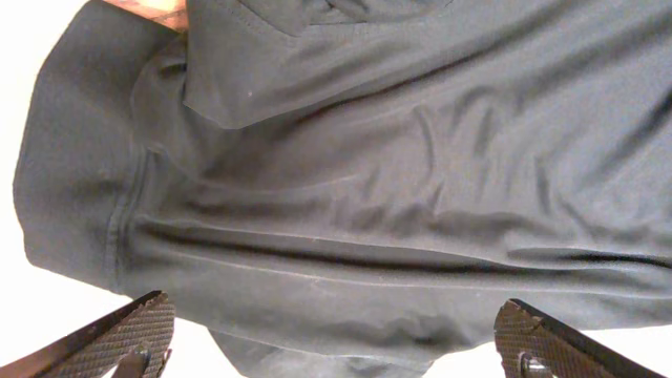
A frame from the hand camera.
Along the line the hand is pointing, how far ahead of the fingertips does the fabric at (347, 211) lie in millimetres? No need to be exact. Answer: 160
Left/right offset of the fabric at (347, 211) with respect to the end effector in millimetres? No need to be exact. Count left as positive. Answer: -8
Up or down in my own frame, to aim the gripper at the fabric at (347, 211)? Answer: down
